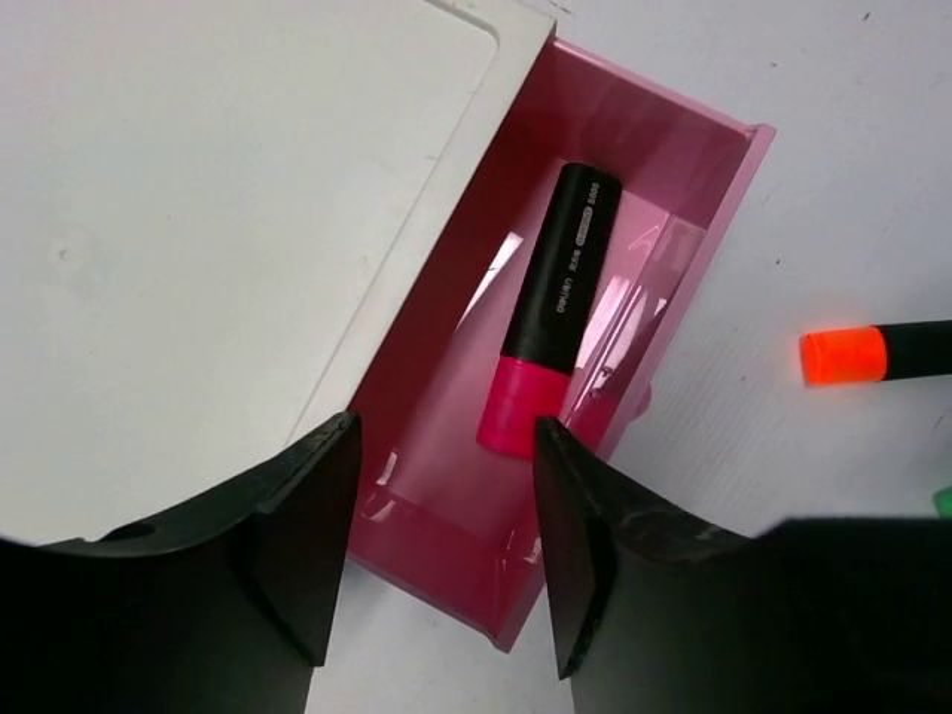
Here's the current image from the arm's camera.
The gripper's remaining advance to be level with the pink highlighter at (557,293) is 7 centimeters.
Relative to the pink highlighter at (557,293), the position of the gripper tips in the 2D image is lower.
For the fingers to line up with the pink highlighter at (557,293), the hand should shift 4 centimeters right.
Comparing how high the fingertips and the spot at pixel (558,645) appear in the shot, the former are higher.
